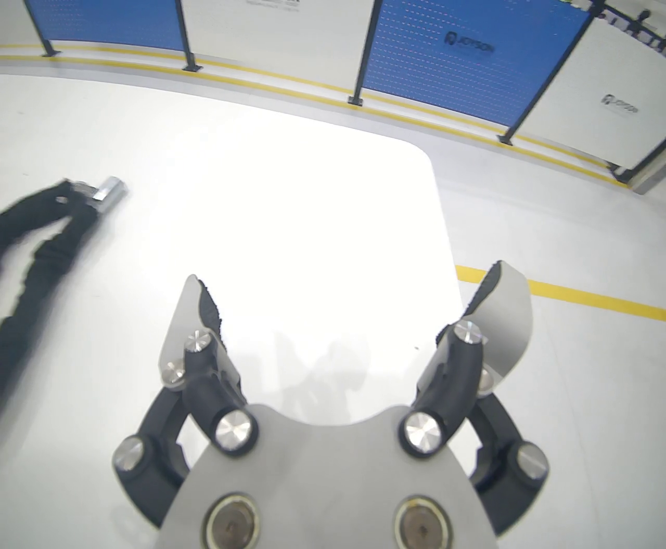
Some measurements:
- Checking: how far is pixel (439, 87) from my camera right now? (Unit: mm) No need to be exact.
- 1974 millimetres
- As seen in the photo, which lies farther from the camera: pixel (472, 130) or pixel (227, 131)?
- pixel (472, 130)
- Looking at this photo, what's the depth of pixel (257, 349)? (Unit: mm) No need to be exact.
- 202 millimetres
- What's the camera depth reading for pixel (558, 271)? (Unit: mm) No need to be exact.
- 1404 millimetres
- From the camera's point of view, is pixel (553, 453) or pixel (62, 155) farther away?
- pixel (553, 453)
